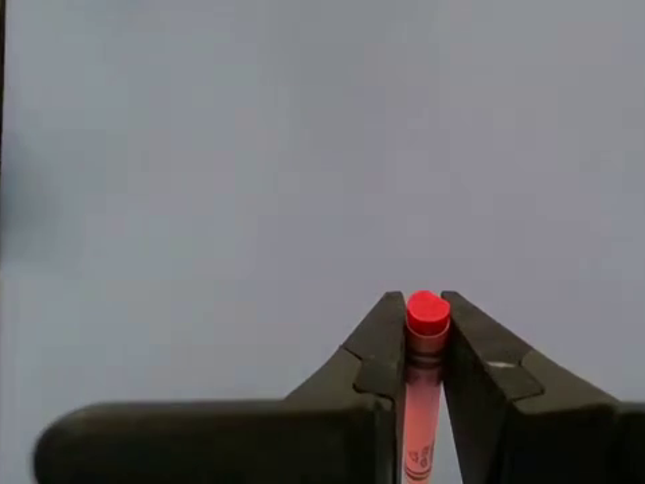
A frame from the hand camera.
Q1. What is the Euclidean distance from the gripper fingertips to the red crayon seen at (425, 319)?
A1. 21mm

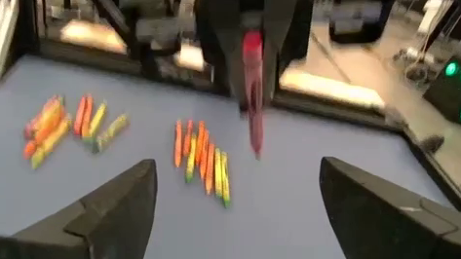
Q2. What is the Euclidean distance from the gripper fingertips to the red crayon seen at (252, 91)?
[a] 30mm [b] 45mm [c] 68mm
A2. c

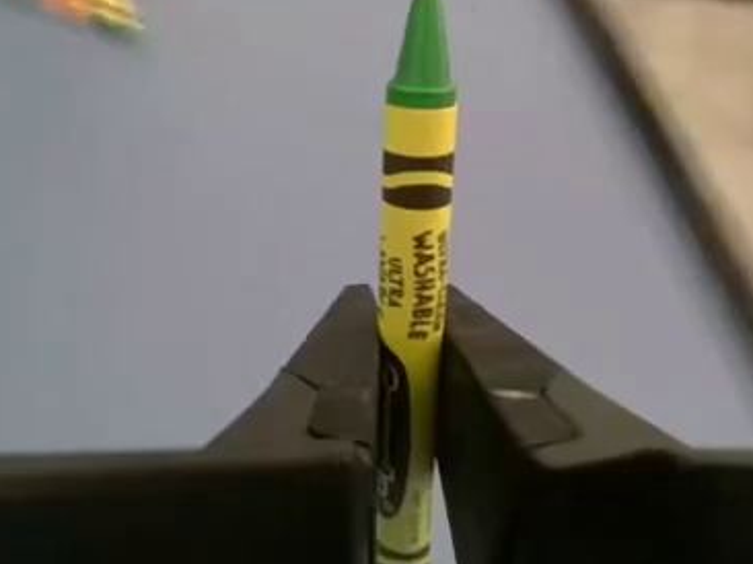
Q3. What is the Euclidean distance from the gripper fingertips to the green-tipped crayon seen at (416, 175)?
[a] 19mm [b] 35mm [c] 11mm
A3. b

